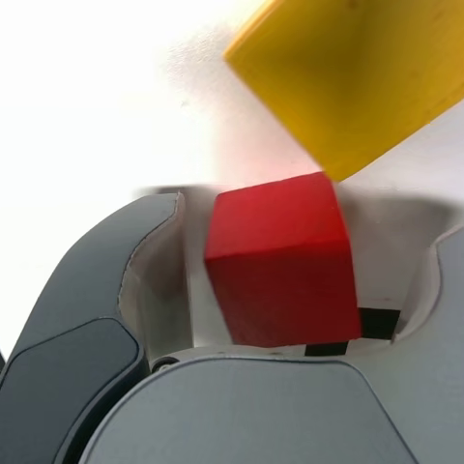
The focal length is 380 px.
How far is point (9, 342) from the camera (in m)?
0.216
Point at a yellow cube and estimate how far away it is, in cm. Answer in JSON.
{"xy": [366, 77], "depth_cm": 7.7}
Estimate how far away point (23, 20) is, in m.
0.118
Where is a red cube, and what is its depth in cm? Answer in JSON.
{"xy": [285, 261], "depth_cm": 10.3}
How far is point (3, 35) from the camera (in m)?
0.122
